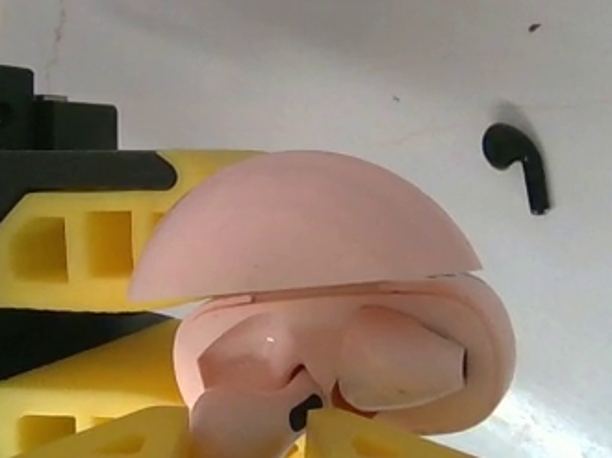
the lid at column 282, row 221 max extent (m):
0.04
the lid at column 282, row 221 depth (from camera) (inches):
3
